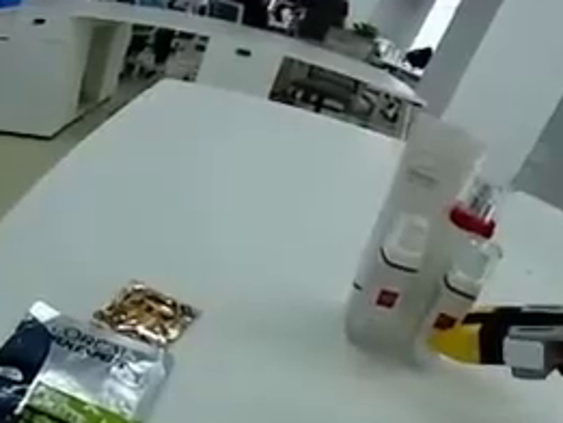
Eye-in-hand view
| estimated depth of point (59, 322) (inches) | 11.5 |
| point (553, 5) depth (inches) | 89.2 |
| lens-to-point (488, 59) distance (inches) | 97.0 |
